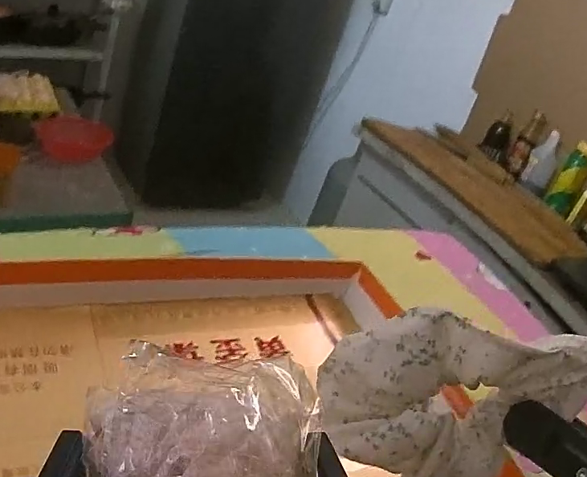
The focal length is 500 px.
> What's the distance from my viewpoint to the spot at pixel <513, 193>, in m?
Somewhere near 1.197 m.
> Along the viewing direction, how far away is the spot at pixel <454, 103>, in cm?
163.7 cm or so.
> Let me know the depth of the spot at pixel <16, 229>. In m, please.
About 0.795 m.
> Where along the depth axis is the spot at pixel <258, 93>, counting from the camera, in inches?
The spot at pixel <258, 93> sits about 78.0 in away.
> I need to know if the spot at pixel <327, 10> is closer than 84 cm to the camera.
No
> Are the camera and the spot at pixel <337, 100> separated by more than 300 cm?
No
